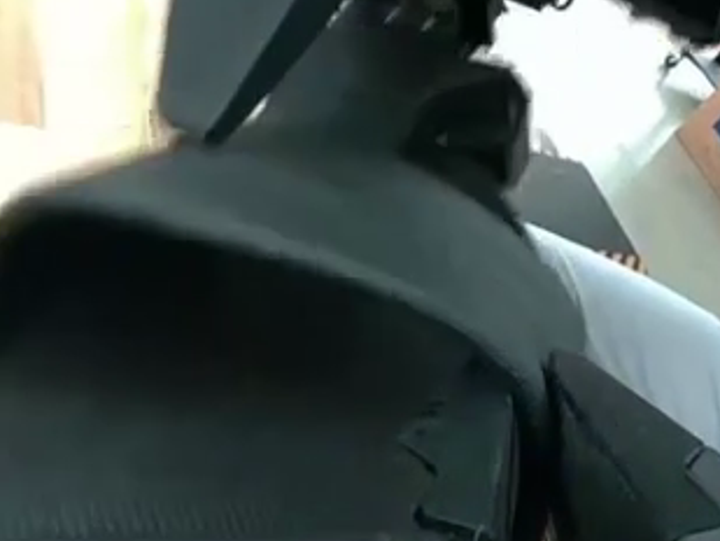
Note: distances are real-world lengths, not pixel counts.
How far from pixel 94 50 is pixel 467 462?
15.66 inches

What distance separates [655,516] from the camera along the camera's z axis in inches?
2.28

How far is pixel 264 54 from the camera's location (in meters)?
0.11

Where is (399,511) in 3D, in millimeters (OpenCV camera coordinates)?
(3, 20, 63)

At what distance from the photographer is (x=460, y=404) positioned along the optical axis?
84 millimetres

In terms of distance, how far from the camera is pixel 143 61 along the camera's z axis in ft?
1.40

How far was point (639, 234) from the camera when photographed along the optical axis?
8.669 feet

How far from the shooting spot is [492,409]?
0.08 metres

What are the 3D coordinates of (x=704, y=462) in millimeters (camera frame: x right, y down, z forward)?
(32, 18, 66)

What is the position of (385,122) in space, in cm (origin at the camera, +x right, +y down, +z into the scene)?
(0.5, -2.6, 13.4)

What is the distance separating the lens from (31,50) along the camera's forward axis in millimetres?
393

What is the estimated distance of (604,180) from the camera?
278.5cm

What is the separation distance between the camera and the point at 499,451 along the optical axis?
0.07m
